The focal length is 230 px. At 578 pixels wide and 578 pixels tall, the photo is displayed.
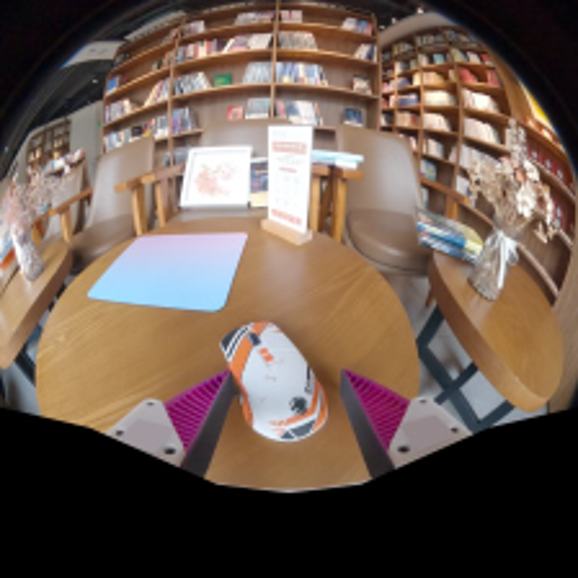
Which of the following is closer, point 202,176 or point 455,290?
point 455,290

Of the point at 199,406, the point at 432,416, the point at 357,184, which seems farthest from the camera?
the point at 357,184

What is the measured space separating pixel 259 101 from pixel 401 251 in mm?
1560

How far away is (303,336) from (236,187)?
31.24 inches

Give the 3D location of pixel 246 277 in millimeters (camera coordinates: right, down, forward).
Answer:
(-62, -16, 322)

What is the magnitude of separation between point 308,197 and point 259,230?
0.13 m

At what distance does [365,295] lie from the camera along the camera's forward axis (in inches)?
11.94

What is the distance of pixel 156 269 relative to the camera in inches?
12.88

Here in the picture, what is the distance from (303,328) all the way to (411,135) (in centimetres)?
363.3

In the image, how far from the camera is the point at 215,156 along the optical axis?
81.8 cm

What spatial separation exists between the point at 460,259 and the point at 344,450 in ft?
1.64

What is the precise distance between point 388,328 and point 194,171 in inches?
37.38

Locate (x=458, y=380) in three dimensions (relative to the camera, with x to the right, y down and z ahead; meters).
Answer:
(0.348, 0.191, 0.335)

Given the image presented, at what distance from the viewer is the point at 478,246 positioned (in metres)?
0.40

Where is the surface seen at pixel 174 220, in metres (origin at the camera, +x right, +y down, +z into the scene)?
(-0.428, -0.251, 0.736)

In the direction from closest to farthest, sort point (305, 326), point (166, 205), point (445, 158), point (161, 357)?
1. point (161, 357)
2. point (305, 326)
3. point (166, 205)
4. point (445, 158)

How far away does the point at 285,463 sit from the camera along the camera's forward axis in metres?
0.14

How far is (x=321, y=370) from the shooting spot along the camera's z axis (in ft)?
0.69

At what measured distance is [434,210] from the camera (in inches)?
90.85

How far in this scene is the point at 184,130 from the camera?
1.37m

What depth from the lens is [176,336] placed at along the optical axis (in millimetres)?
231

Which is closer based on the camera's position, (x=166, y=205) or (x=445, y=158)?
(x=166, y=205)
